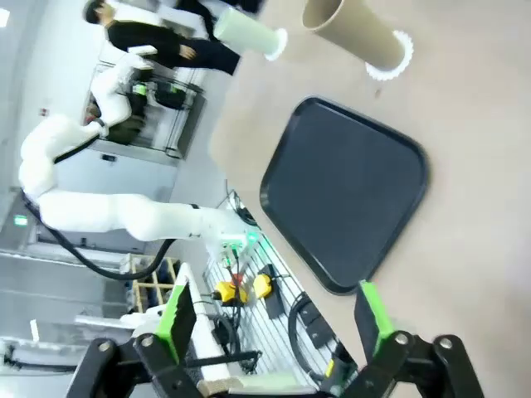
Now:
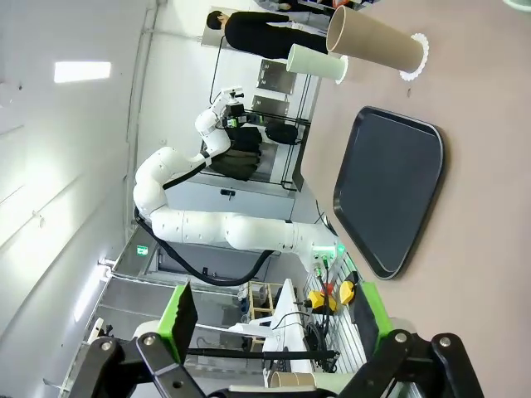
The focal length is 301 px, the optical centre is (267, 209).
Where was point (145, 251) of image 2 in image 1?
[24, 221]
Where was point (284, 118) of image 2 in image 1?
[172, 81]
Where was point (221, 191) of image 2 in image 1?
[103, 157]
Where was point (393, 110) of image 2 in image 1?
[352, 107]
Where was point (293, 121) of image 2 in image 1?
[182, 85]
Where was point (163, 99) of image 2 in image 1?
[53, 53]
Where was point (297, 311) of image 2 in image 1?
[200, 300]
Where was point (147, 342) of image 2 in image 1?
on the gripper
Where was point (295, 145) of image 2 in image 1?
[182, 110]
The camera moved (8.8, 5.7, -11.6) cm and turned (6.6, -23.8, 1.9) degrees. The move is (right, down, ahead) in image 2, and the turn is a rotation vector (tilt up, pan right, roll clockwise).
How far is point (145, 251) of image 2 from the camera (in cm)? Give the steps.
In image 1: (24, 221)
Lens distortion: too large to triangulate
Depth by eye: about 462.8 cm
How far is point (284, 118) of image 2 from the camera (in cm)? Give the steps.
In image 1: (172, 81)
Lens distortion: too large to triangulate
Depth by eye: about 419.8 cm
